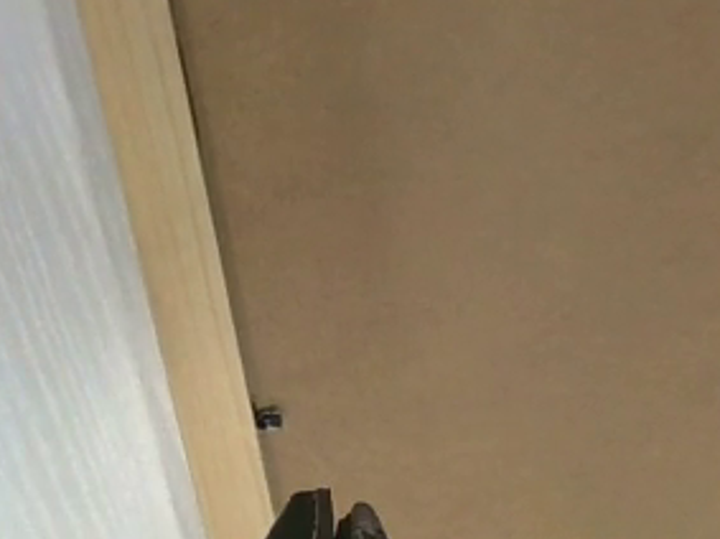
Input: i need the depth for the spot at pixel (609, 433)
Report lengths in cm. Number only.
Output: 22.7
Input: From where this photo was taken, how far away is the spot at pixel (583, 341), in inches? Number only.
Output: 8.6
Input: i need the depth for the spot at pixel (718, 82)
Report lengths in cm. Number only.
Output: 20.8
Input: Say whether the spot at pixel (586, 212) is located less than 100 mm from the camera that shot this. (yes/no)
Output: no
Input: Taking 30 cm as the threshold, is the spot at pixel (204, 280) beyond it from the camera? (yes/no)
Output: no
